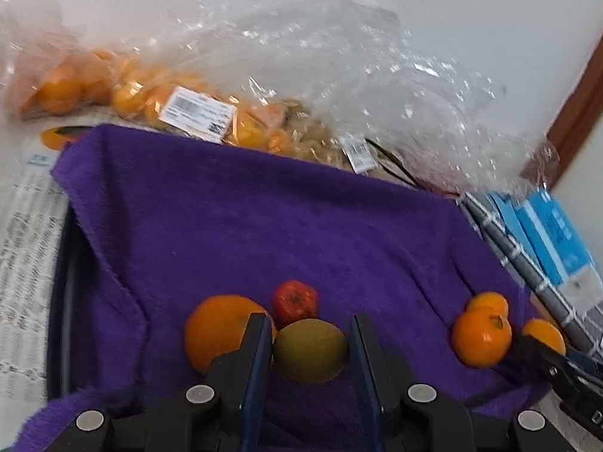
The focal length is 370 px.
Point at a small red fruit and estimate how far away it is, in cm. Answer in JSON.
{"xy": [297, 300], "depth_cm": 18.3}
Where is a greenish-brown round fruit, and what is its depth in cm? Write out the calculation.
Location: (310, 351)
Edges: (310, 318), (310, 384)
Size in the image = 384 - 318 = 66 px
Actual size ≈ 2.3 cm
Distance = focal length × actual size / size in the image = 370 × 2.3 / 66 = 12.9 cm
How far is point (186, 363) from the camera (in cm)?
14.5
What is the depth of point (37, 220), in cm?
16.5
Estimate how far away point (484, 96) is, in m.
0.365
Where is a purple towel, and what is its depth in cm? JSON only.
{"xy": [181, 219], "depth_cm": 21.4}
